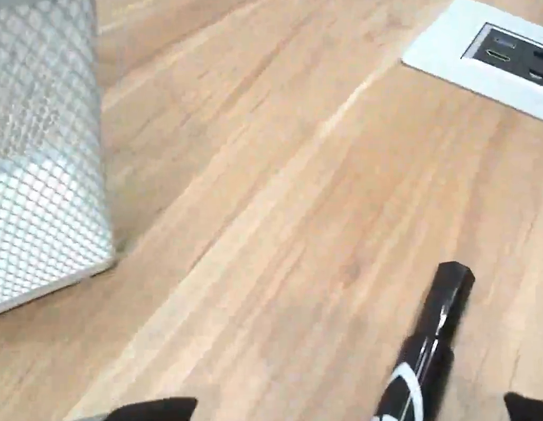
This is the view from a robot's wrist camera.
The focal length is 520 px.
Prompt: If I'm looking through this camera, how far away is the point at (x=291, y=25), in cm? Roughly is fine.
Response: Approx. 32 cm

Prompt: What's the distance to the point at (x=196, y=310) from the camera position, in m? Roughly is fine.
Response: Approx. 0.18 m

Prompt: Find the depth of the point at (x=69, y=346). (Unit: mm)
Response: Approx. 167 mm

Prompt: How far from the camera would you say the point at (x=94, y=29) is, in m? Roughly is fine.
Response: Approx. 0.12 m

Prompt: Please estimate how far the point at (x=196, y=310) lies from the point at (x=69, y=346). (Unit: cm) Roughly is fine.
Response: Approx. 4 cm

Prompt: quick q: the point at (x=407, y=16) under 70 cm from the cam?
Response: Yes

